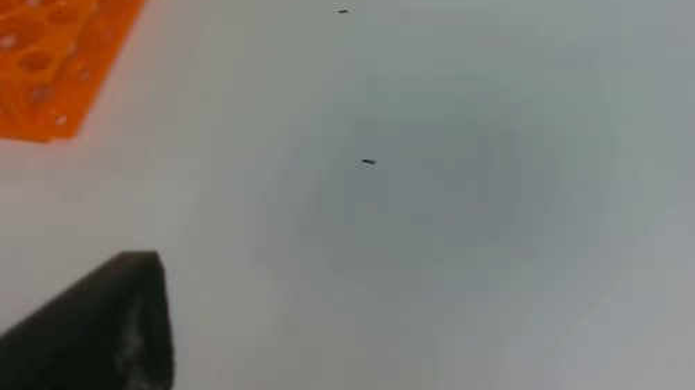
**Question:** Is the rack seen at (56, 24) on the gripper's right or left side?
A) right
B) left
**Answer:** B)

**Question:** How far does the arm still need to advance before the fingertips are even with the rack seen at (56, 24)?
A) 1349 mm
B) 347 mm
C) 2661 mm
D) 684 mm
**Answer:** B)

